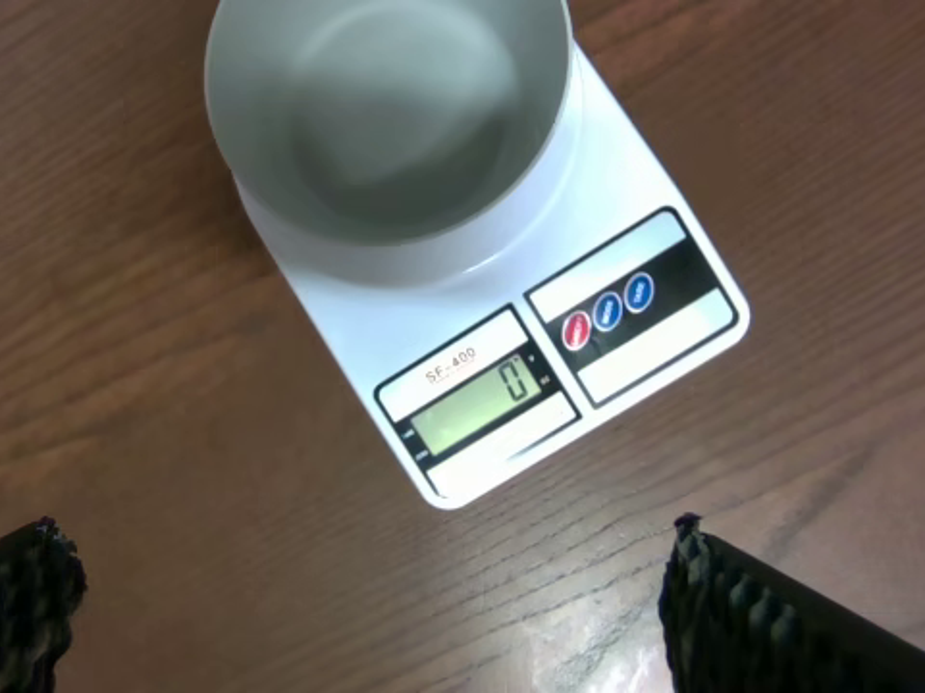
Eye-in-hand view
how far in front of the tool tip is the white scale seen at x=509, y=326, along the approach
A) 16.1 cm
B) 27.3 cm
A
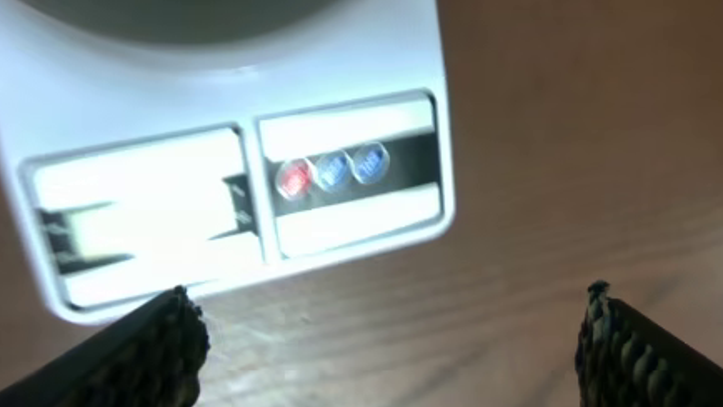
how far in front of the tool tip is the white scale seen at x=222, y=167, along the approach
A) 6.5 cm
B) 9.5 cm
B
